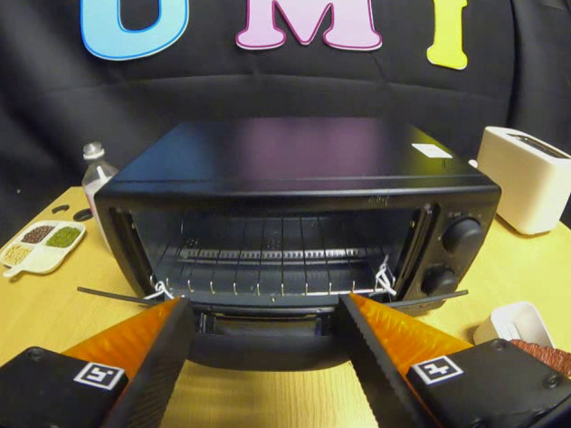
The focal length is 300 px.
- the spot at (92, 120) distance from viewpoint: 59.6 centimeters.
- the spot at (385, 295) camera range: 28.4 centimeters.
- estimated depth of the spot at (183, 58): 56.8 centimeters.
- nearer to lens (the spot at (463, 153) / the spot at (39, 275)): The spot at (39, 275).
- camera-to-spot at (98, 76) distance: 54.1 centimeters.
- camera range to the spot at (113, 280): 34.7 centimeters.
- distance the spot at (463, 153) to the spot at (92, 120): 110.6 centimeters.
